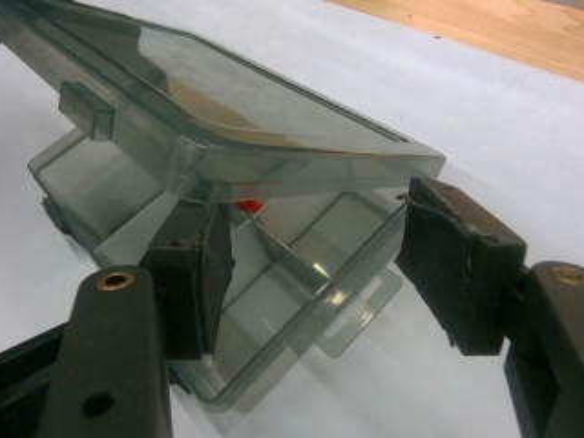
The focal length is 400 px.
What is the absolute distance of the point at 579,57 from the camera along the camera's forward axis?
0.278m

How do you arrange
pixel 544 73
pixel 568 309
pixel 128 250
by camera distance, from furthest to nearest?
pixel 544 73, pixel 128 250, pixel 568 309

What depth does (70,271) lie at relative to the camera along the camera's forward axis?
0.242 meters

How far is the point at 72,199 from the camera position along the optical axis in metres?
0.219

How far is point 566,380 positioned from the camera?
5.6 cm

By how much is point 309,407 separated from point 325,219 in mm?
97

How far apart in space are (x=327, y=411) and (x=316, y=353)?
0.025m

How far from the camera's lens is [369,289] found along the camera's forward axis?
0.159m

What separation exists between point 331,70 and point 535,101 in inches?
5.37

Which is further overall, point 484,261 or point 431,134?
point 431,134

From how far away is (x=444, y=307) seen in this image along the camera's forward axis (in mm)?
85

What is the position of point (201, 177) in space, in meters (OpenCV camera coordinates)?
(-0.021, -0.010, 0.092)

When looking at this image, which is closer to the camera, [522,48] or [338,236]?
[338,236]

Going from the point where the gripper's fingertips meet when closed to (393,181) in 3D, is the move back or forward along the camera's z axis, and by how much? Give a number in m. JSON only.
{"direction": "forward", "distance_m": 0.066}

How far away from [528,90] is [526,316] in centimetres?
22.3

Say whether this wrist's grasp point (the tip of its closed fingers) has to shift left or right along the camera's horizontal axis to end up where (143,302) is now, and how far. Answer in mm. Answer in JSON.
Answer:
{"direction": "left", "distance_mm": 33}

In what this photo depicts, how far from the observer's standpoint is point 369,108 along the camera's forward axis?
26.4 centimetres

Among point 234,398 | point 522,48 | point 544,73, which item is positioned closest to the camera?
point 234,398

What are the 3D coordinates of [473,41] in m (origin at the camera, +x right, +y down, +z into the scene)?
(0.142, -0.140, 0.310)

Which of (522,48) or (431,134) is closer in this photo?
(431,134)

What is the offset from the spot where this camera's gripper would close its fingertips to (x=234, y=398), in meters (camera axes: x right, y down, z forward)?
(-0.029, 0.060, 0.034)

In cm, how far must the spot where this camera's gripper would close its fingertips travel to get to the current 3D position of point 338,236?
10.5

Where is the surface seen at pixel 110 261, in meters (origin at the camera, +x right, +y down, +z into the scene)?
(-0.089, 0.021, 0.194)

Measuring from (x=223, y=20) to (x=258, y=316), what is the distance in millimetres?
290

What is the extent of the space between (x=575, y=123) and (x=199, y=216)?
0.761ft

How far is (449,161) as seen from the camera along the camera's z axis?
0.228 metres

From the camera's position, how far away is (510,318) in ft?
0.246
